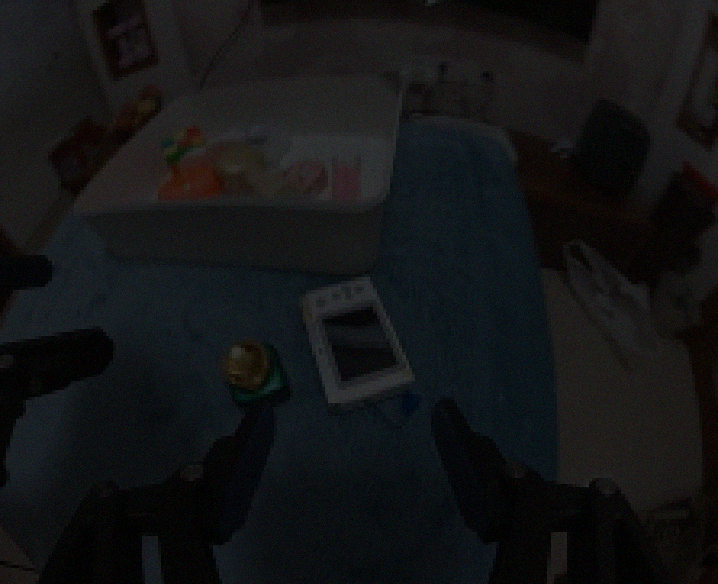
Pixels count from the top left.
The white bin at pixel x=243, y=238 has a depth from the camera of 24.1 cm.
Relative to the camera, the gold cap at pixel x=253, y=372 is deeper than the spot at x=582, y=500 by 12.5 cm.
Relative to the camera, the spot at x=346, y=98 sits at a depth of 35.5 cm.
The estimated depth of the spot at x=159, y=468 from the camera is 18.0 cm.
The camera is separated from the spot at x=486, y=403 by 20.6 cm.
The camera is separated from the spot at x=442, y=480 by 17.9 cm.
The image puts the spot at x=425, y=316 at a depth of 24.7 cm.
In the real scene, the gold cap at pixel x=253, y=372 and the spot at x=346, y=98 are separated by 33.9 cm, point to point.
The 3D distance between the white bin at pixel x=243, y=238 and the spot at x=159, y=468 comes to 18.8 cm.
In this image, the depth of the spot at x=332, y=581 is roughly 14.1 cm.
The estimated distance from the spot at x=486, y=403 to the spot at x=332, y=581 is 15.9 cm.
